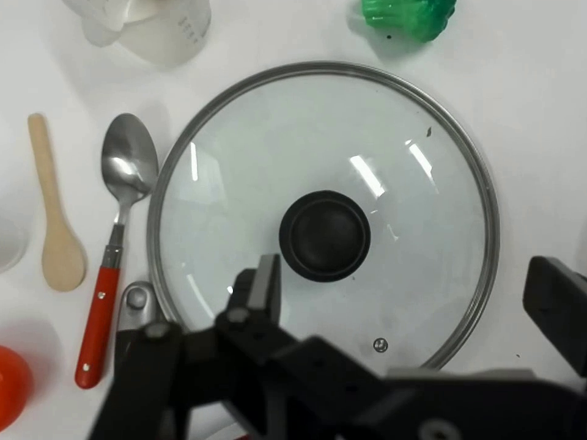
pixel [312, 197]–pixel [386, 299] distance (inches)	3.9
distance from pixel [197, 351] to pixel [342, 73] (inches)	10.6
direct distance pixel [253, 108]–pixel [414, 199] (inches)	5.4
camera range to pixel [342, 73] (inches)	13.0
pixel [386, 299] depth (from camera) (inches)	12.7
